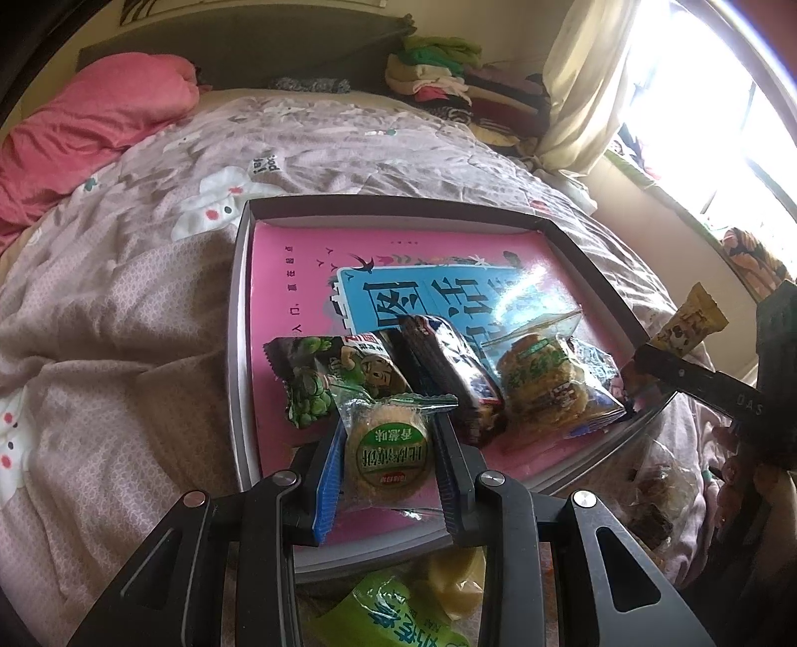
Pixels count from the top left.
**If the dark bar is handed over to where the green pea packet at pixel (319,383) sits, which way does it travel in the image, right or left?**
left

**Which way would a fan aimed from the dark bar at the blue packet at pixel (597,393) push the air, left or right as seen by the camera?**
right

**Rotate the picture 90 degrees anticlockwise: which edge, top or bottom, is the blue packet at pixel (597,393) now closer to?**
top

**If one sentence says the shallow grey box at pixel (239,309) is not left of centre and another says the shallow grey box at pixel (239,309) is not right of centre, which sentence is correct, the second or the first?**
the second

